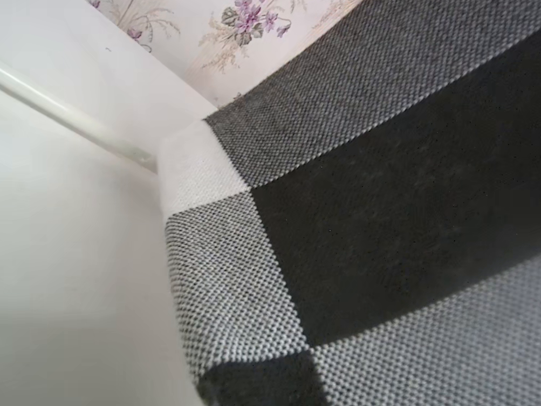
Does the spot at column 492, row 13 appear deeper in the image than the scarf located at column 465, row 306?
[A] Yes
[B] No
A
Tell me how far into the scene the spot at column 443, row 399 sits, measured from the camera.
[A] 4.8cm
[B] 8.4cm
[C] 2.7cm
B
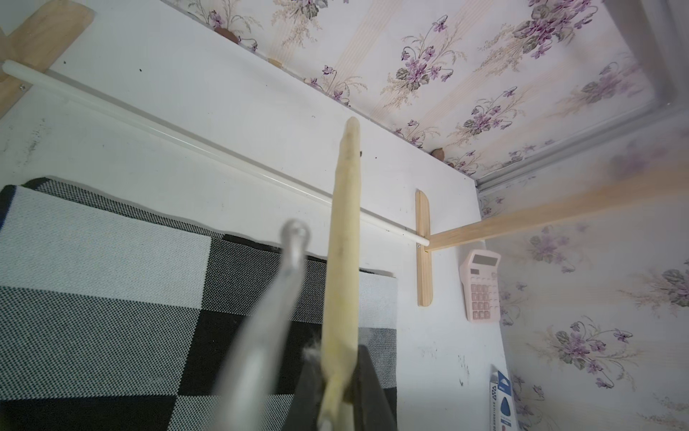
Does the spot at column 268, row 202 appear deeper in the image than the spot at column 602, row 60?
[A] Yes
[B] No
B
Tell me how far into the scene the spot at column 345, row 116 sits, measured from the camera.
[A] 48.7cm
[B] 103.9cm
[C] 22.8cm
A
